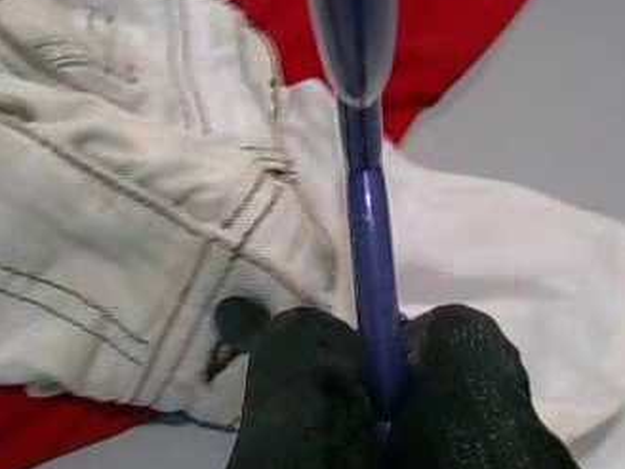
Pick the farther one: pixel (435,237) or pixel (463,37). Pixel (463,37)
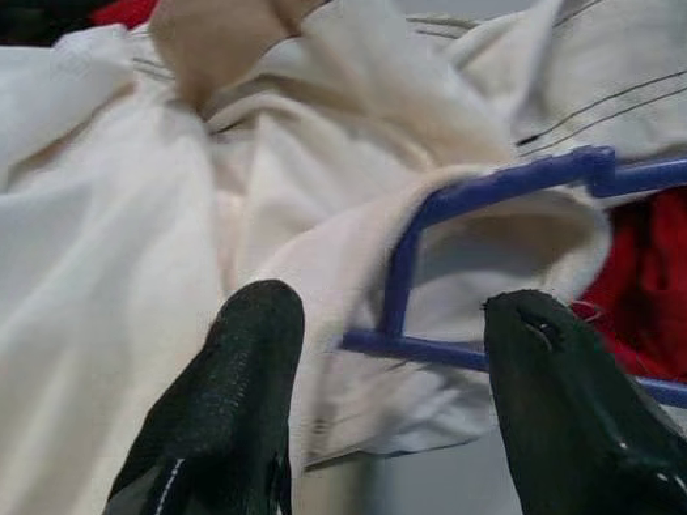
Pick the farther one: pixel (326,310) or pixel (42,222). Pixel (42,222)
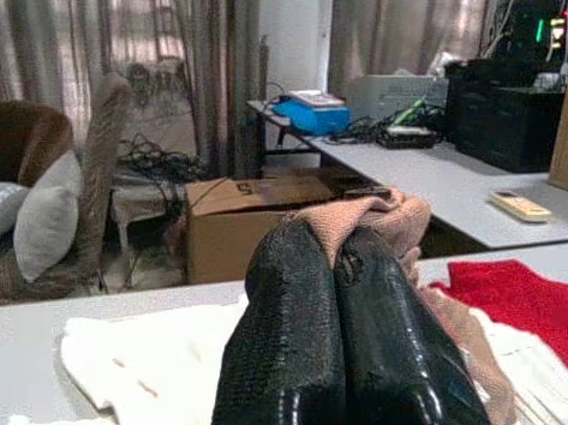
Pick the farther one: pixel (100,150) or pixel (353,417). Pixel (100,150)
